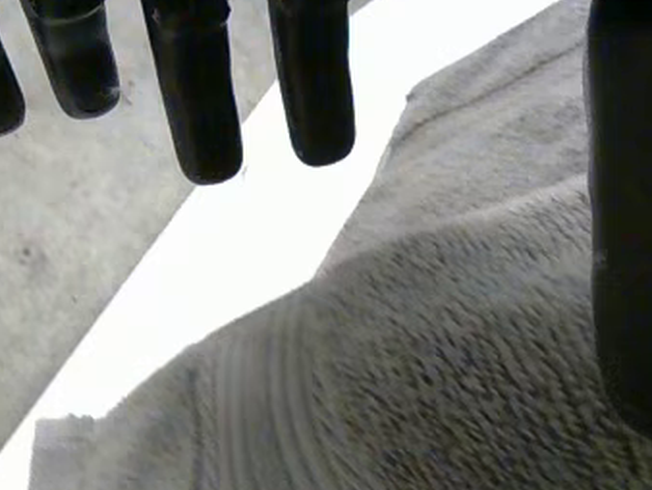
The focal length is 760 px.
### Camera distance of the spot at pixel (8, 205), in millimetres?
609 millimetres

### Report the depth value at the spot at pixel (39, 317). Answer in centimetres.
59.2 centimetres

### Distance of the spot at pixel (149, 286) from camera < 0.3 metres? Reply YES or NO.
NO

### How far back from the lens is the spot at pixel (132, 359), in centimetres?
48.8 centimetres

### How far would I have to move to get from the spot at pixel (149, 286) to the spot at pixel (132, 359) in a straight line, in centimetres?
11.5 centimetres

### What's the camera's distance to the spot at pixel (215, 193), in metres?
0.687 metres

